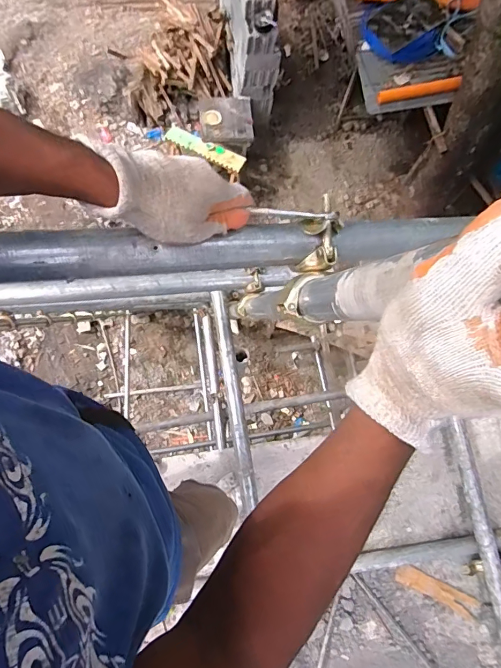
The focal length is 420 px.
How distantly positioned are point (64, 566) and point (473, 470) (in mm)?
1260

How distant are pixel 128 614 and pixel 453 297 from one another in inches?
10.44

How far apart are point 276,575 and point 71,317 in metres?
2.688

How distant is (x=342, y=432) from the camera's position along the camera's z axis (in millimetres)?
253

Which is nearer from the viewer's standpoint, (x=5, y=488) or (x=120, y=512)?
(x=5, y=488)

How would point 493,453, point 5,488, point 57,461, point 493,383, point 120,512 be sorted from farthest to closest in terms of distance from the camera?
point 493,453
point 120,512
point 57,461
point 5,488
point 493,383

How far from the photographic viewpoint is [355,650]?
3.537 feet

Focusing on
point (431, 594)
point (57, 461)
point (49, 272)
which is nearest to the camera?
point (57, 461)

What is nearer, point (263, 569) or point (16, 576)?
point (16, 576)

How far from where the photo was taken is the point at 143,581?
29.8cm

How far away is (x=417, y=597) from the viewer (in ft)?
3.728

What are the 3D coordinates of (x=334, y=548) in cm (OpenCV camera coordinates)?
(5.2, 13.6, 25.1)

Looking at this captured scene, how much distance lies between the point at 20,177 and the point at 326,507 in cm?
31.8

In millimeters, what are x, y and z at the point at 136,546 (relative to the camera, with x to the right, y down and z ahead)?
(-95, 179, 328)

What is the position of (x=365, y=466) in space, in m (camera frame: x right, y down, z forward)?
(0.066, 0.079, 0.241)

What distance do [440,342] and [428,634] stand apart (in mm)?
1304

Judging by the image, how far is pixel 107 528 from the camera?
29.7 cm

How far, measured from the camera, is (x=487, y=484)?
127.7 centimetres

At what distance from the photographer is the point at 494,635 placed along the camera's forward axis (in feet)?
3.682

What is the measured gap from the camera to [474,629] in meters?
1.114

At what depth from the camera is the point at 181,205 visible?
39.1cm

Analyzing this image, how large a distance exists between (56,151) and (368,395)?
0.287 meters

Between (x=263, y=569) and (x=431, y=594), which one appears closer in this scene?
(x=263, y=569)
